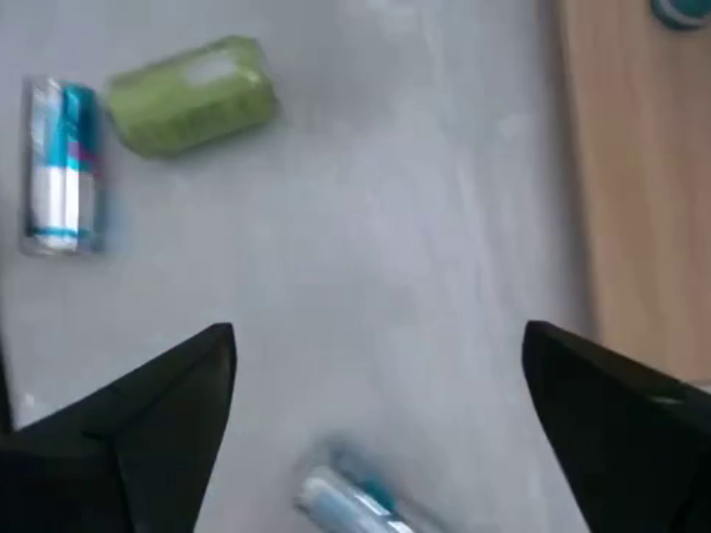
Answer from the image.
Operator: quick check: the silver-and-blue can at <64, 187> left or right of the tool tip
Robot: left
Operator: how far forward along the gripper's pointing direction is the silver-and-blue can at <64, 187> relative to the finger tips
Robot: 0.271 metres
